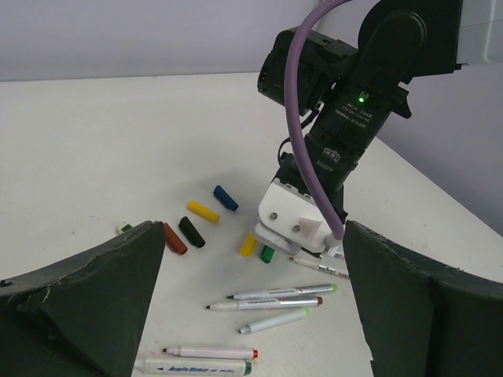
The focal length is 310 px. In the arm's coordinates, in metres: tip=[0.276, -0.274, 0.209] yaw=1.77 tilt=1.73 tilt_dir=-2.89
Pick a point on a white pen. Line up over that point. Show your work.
White pen: at (287, 302)
Where the gripper would land: (188, 362)
Error right in the image ≈ 0.095 m
Error up in the image ≈ 0.072 m
Image right, in the arm's axes = (cos(yaw), sin(yaw)) = (cos(1.77), sin(1.77)) = (-0.198, 0.980)
Image up, in the arm's axes = (-sin(yaw), cos(yaw)) = (-0.980, -0.198)
Move = error right × image right + error up × image up = 0.095 × (-0.198, 0.980) + 0.072 × (-0.980, -0.198) = (-0.089, 0.079) m
Goal = tip + move = (0.276, -0.274) + (-0.089, 0.079) = (0.187, -0.195) m
Distance to move = √((-0.089)² + 0.079²) = 0.119 m
Already lined up (within 0.02 m)? 0.119 ≥ 0.02, so no
